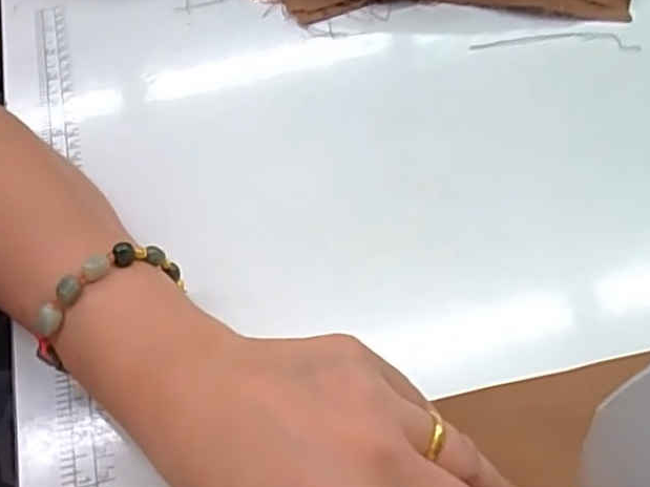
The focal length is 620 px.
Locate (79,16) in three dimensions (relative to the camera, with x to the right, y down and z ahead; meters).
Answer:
(-0.176, -0.164, 0.410)

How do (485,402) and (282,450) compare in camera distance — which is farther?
(485,402)

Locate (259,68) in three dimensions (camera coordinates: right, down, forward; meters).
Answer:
(-0.047, -0.125, 0.433)

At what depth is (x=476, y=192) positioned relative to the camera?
51.3 cm

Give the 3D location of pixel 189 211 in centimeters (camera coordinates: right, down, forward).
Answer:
(-11.9, -2.8, 52.8)

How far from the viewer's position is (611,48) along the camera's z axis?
43.0 cm

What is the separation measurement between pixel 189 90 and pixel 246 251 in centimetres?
16.7

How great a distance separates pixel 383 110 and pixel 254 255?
0.584 ft

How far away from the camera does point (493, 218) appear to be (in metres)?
0.526

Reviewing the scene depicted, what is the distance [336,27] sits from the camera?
16.56 inches

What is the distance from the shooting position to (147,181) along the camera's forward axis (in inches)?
19.80

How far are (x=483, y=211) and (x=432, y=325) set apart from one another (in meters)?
0.113

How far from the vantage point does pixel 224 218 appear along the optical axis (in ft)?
1.759

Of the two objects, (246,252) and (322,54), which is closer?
(322,54)

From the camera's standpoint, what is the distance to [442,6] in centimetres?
43.2

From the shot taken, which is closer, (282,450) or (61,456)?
(282,450)

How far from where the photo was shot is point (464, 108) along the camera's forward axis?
1.524 feet

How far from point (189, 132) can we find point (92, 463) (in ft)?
0.913

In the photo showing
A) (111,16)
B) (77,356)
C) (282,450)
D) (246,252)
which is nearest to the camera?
(282,450)

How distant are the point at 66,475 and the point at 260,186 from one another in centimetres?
30.1

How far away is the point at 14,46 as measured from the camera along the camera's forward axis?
42.3 cm

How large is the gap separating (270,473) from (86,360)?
86mm

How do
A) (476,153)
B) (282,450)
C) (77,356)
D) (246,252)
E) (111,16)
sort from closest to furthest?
(282,450) < (77,356) < (111,16) < (476,153) < (246,252)
